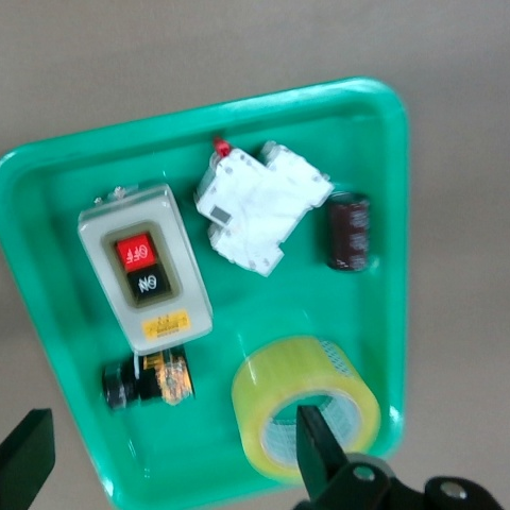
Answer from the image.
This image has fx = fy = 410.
### From the camera's view, which side of the gripper, right or left, is opposite the side the translucent yellow packing tape roll is on?
[a] right
[b] left
b

### Laying a cloth over one half of the frame, left or right, which half leaves the part of the green tray near (163, 457) uncovered?
[a] right
[b] left
a

### Would a sideways shift to the camera's right take the gripper away from or toward the translucent yellow packing tape roll?
[a] away from
[b] toward
b

